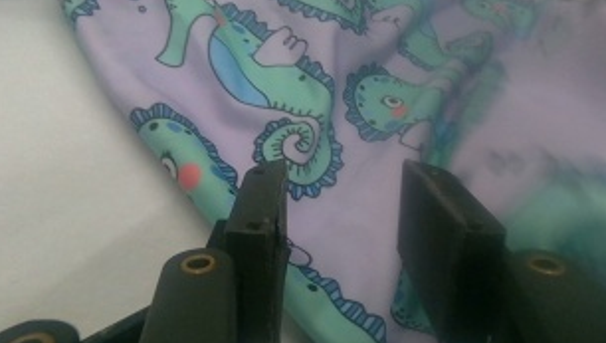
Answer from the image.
How far into the scene is the spot at pixel <129, 117>, counting from the camera in cm? 14.8cm
If I drew a straight line from the spot at pixel <454, 203> to the spot at pixel <100, 18>, how long would it be in cm? 14.7cm
Give an estimate of the distance between the spot at pixel <444, 326> and the spot at pixel <94, 183>. Answer in cm. 11.2cm
What is the Euclidean distance between the spot at pixel <181, 153> and the spot at pixel <313, 12> in cm? 9.6cm
Tell me the distance between the camera and the spot at pixel <313, 12>. Answer in cm. 19.5cm
